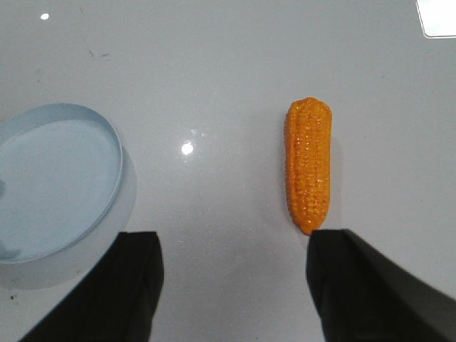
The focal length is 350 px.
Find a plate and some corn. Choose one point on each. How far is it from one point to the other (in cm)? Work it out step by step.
Plate: pixel (60, 149), depth ≈ 40.3 cm
Corn: pixel (308, 122), depth ≈ 33.5 cm
Difference across the image ≈ 26.8 cm
Depth difference = 40.3 − 33.5 = 6.8 cm
Distance = √(difference across the image² + depth difference²) = √(26.8² + 6.8²) = 27.6 cm
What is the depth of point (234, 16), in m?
0.476
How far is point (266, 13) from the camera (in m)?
0.472
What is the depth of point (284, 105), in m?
0.398
